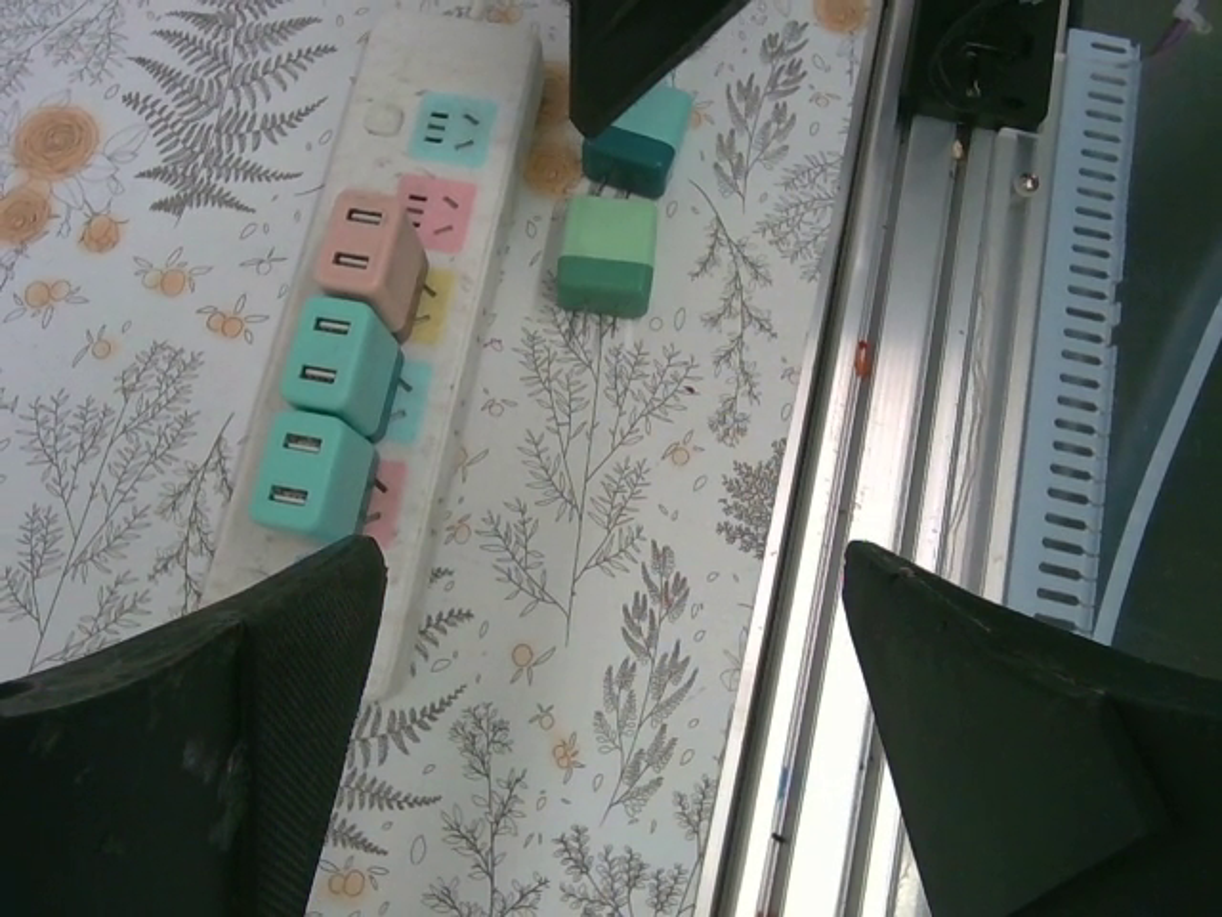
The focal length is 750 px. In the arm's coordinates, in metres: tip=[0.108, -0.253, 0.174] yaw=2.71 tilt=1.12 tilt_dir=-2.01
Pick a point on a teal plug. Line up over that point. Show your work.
Teal plug: pixel (631, 157)
Going straight down, the gripper lands at: (610, 605)
Error right in the picture ≈ 0.008 m
Error up in the picture ≈ 0.194 m
Picture right, in the arm's axes = (cos(yaw), sin(yaw)) = (cos(2.71), sin(2.71)) = (-0.908, 0.418)
Picture up, in the arm's axes = (-sin(yaw), cos(yaw)) = (-0.418, -0.908)
Move = error right × picture right + error up × picture up = 0.008 × (-0.908, 0.418) + 0.194 × (-0.418, -0.908) = (-0.088, -0.173) m
Target = tip + move = (0.108, -0.253) + (-0.088, -0.173) = (0.020, -0.426) m
Distance to move = √((-0.088)² + (-0.173)²) = 0.194 m
Lined up to begin with (within 0.02 m)? 0.194 ≥ 0.02, so no
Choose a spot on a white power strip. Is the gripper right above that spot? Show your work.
White power strip: pixel (426, 65)
Going straight down, the gripper lands at: (610, 605)
Error right in the picture ≈ -0.083 m
Error up in the picture ≈ 0.236 m
Picture right, in the arm's axes = (cos(yaw), sin(yaw)) = (cos(2.71), sin(2.71)) = (-0.908, 0.418)
Picture up, in the arm's axes = (-sin(yaw), cos(yaw)) = (-0.418, -0.908)
Move = error right × picture right + error up × picture up = -0.083 × (-0.908, 0.418) + 0.236 × (-0.418, -0.908) = (-0.023, -0.249) m
Target = tip + move = (0.108, -0.253) + (-0.023, -0.249) = (0.085, -0.502) m
Distance to move = √((-0.023)² + (-0.249)²) = 0.250 m
Lined up (within 0.02 m)? 0.250 ≥ 0.02, so no
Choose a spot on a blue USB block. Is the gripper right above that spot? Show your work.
Blue USB block: pixel (340, 371)
Going straight down, the gripper lands at: (610, 605)
Error right in the picture ≈ -0.092 m
Error up in the picture ≈ 0.072 m
Picture right, in the arm's axes = (cos(yaw), sin(yaw)) = (cos(2.71), sin(2.71)) = (-0.908, 0.418)
Picture up, in the arm's axes = (-sin(yaw), cos(yaw)) = (-0.418, -0.908)
Move = error right × picture right + error up × picture up = -0.092 × (-0.908, 0.418) + 0.072 × (-0.418, -0.908) = (0.053, -0.104) m
Target = tip + move = (0.108, -0.253) + (0.053, -0.104) = (0.161, -0.357) m
Distance to move = √(0.053² + (-0.104)²) = 0.117 m
Lined up (within 0.02 m)? 0.117 ≥ 0.02, so no
